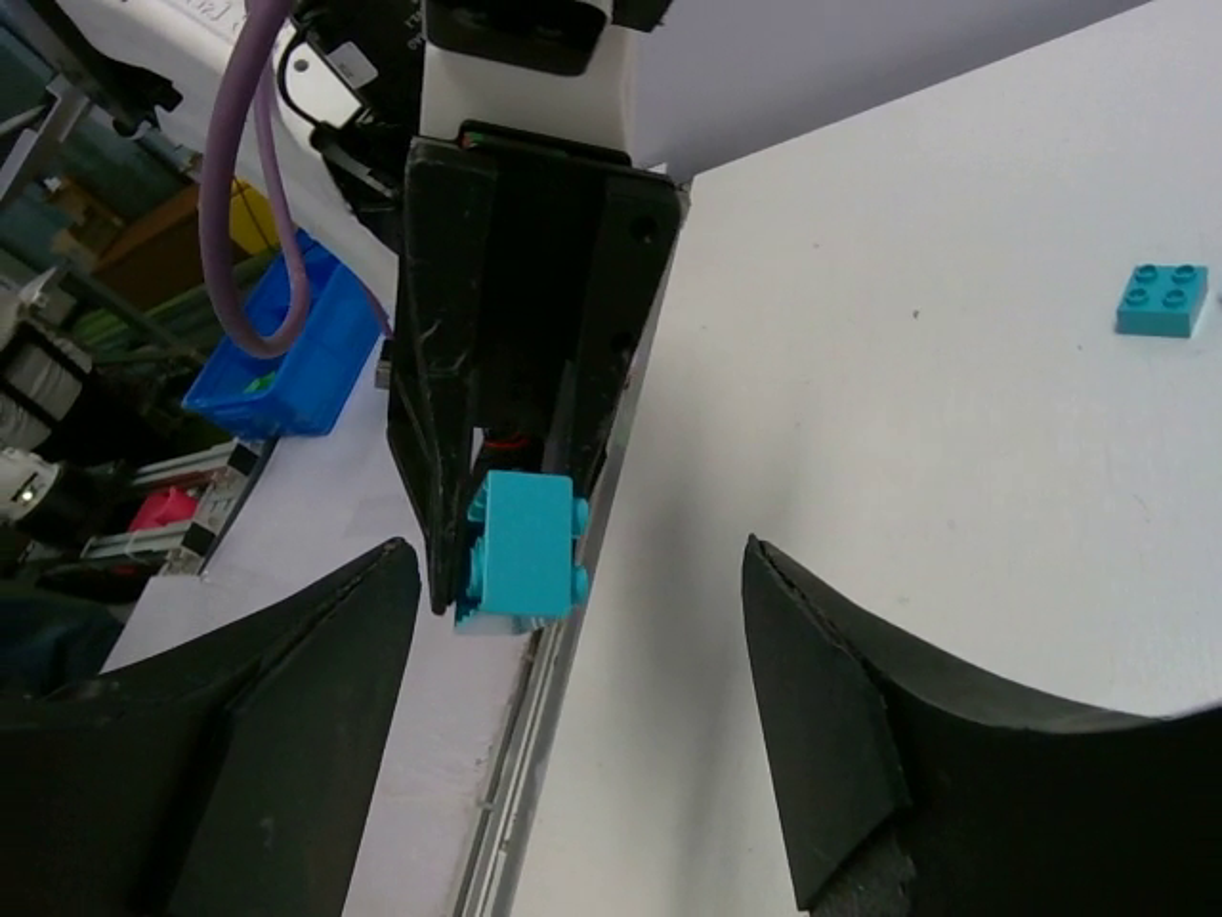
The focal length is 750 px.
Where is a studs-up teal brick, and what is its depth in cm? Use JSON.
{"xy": [1159, 306], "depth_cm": 37.6}
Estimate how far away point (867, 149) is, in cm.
60.6
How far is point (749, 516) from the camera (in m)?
0.466
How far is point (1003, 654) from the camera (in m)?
0.345
